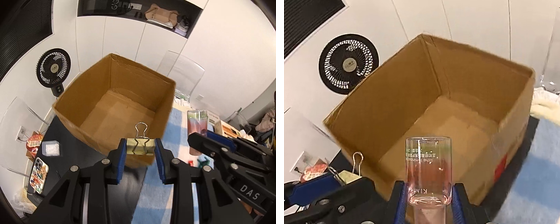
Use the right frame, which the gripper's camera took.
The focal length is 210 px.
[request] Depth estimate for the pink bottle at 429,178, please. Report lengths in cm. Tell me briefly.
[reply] The distance between the lens and the pink bottle at 429,178 is 10.7 centimeters.
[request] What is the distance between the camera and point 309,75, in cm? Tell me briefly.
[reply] In this image, the depth of point 309,75 is roughly 107.1 centimeters.
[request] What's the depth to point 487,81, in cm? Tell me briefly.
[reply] From where the picture was taken, point 487,81 is about 40.0 centimeters away.
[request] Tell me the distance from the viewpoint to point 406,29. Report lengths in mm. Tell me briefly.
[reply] The distance between the lens and point 406,29 is 1542 millimeters.
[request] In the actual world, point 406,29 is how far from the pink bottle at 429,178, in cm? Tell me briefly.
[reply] Measured in 3D, the distance from point 406,29 to the pink bottle at 429,178 is 159.8 centimeters.
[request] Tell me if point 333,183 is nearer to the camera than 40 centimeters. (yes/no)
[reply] Yes
